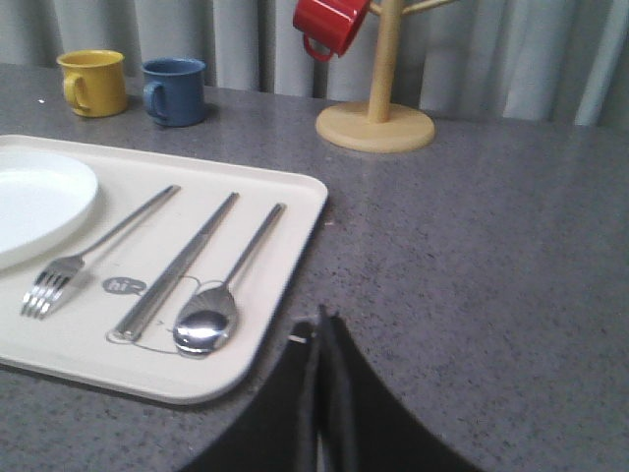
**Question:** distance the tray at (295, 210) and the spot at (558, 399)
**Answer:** Roughly 246 mm in a straight line.

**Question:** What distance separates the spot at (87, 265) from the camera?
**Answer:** It's roughly 357 mm from the lens.

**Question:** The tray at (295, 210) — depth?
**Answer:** The depth is 431 mm.

